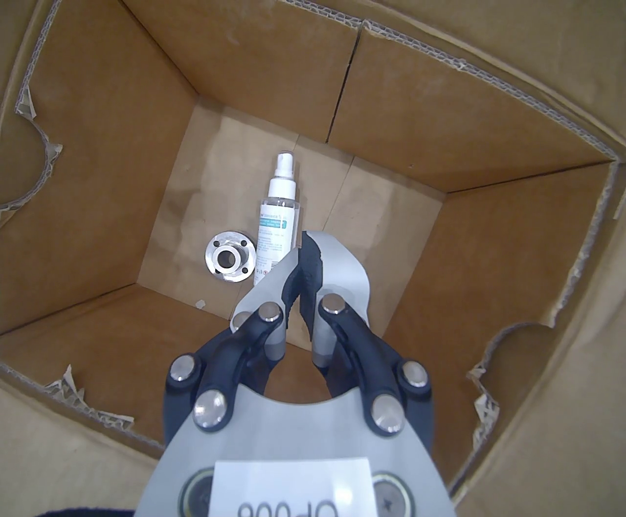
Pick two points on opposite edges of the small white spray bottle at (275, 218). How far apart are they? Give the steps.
True span ≈ 3.6 cm
Opposite edges: (260, 217), (298, 220)
Span in pixels = sqrt((298 - 260)^2 + (220 - 217)^2) = 38 px
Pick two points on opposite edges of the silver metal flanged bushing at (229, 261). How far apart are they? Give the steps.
True span ≈ 5.4 cm
Opposite edges: (227, 281), (233, 231)
Span in pixels = sqrt((233 - 227)^2 + (281 - 231)^2) = 50 px
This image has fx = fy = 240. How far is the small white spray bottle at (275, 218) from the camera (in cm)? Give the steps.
Depth = focal length * true span / span in pixels = 240 * 3.6 / 38 = 22.7 cm
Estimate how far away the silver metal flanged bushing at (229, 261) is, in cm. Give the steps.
Depth = focal length * true span / span in pixels = 240 * 5.4 / 50 = 25.9 cm
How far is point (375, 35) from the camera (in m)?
0.10
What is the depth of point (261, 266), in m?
0.23
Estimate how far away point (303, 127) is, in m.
0.23
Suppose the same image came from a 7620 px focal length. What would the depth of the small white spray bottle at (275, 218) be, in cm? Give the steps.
Depth = focal length * true span / span in pixels = 7620 * 3.6 / 38 = 721.9 cm
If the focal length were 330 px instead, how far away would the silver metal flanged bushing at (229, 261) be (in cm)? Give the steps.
Depth = focal length * true span / span in pixels = 330 * 5.4 / 50 = 35.6 cm
